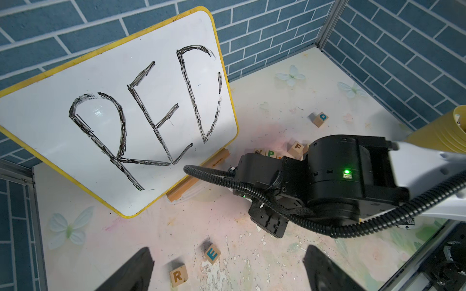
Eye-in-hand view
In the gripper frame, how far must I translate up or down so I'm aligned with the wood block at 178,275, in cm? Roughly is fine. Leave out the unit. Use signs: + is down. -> 29
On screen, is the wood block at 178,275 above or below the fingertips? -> Below
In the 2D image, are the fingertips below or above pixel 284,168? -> Below
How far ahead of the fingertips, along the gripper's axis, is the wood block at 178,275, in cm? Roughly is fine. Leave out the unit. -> 15
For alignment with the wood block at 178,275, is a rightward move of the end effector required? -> Nope
